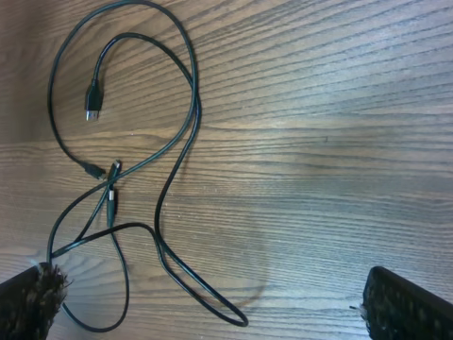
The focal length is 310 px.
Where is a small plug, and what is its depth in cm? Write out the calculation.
Position in the image: (94, 93)
Edge pixels: (91, 120), (96, 79)
Size in pixels = √((96 - 91)² + (120 - 79)²) = 41 px
Real size ≈ 4.7 cm
Distance from the camera = focal length · real size / size in pixels = 310 · 4.7 / 41 = 35.5 cm
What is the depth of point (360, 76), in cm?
24.2
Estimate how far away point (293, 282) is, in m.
0.297
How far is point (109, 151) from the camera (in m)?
0.364
